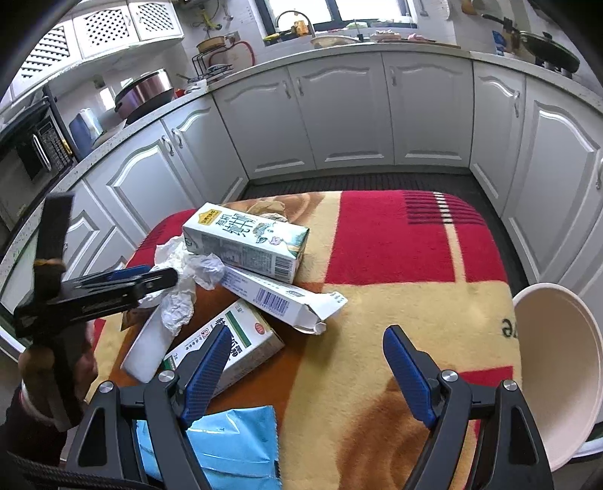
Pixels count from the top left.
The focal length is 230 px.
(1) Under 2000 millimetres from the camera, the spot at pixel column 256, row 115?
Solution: Yes.
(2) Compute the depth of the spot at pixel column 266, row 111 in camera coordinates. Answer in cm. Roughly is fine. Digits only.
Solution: 105
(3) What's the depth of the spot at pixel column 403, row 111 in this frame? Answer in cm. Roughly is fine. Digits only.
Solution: 91
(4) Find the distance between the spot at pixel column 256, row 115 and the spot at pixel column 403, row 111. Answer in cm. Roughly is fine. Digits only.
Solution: 79
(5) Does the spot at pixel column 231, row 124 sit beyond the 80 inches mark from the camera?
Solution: No.
